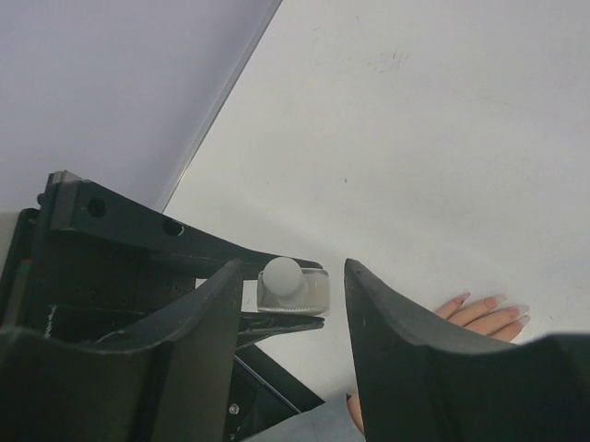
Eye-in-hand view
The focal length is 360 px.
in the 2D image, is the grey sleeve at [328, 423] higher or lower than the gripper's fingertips The grey sleeve at [328, 423] is lower in the 2D image.
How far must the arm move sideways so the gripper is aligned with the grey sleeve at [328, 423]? The TCP must translate sideways to align with the grey sleeve at [328, 423], by 3.8 centimetres right.
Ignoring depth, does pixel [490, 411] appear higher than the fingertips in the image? No.
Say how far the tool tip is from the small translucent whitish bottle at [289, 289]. The gap between the jaw tips and the small translucent whitish bottle at [289, 289] is about 1.7 centimetres.
